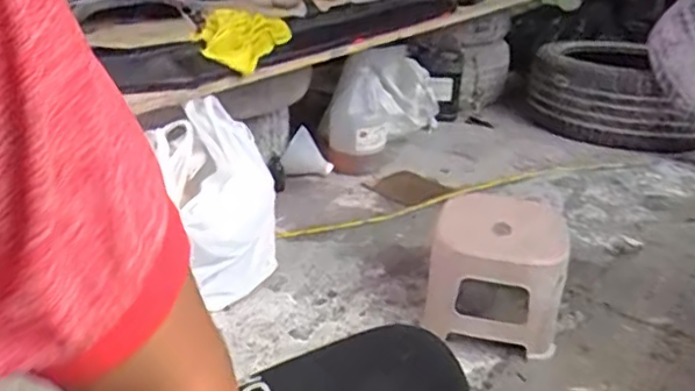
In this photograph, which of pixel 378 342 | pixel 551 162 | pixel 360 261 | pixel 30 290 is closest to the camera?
pixel 30 290

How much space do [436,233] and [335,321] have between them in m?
0.243

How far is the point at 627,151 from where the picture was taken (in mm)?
2005

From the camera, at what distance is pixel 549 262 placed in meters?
1.041

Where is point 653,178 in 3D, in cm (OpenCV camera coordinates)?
(86.5, -4.8, 185.2)

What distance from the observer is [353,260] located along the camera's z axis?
1390 mm

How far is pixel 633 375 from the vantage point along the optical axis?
106.5cm

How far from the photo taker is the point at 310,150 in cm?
180.0

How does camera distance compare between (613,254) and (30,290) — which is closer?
(30,290)

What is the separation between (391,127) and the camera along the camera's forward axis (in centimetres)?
188.1

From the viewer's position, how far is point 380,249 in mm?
1451

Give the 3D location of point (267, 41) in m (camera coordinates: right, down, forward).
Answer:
(-0.152, -0.295, 1.255)

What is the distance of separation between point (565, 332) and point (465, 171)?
0.843 metres

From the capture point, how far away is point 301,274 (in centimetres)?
131.8

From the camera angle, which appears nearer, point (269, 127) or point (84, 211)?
point (84, 211)

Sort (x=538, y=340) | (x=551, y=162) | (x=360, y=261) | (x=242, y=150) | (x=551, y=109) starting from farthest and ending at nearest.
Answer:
(x=551, y=109), (x=551, y=162), (x=360, y=261), (x=242, y=150), (x=538, y=340)

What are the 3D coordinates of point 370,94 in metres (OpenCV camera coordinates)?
(0.062, -0.275, 1.790)

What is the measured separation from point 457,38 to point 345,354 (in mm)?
2059

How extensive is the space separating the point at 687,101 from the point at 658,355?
110.5 cm

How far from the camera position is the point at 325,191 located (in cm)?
167.1

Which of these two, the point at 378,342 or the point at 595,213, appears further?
the point at 595,213

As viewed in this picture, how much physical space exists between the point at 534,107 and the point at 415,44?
48.1 centimetres

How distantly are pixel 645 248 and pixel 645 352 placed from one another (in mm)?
422
